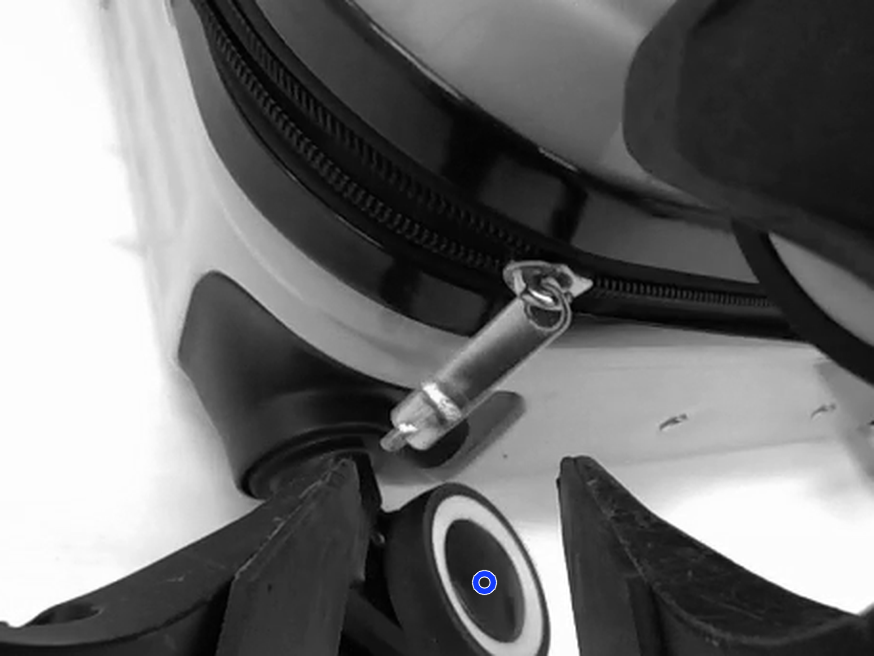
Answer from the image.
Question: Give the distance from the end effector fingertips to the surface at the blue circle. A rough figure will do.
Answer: 4 cm

